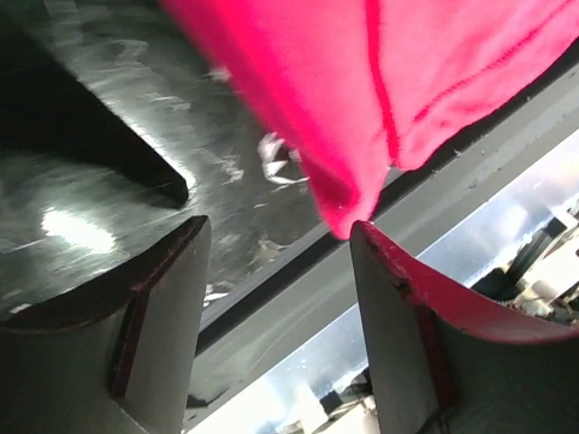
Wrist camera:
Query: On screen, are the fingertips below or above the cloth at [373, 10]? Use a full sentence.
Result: In the 2D image, the fingertips are below the cloth at [373, 10].
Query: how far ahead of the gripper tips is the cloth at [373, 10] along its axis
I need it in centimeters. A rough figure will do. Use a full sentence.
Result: The forward offset of the cloth at [373, 10] from the gripper's fingertips along the approach axis is 3 centimeters.
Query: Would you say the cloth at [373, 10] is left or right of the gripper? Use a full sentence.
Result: From the hand's current position, the cloth at [373, 10] is to the right.
